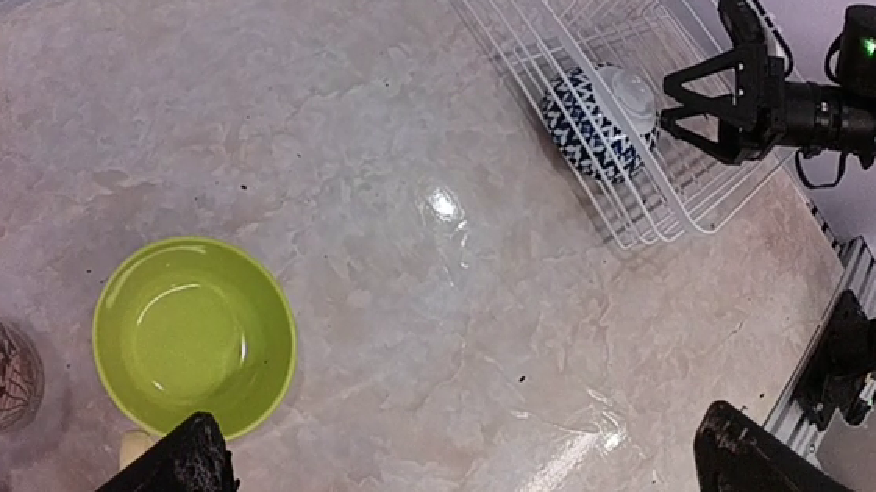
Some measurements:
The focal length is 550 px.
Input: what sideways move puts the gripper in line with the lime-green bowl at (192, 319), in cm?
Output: About 16 centimetres to the left.
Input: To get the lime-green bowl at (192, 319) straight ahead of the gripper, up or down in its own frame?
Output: Move down.
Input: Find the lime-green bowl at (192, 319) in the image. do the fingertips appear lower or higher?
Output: In the image, the fingertips appear lower than the lime-green bowl at (192, 319).
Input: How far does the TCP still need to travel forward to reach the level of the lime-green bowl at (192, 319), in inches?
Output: 7 inches.
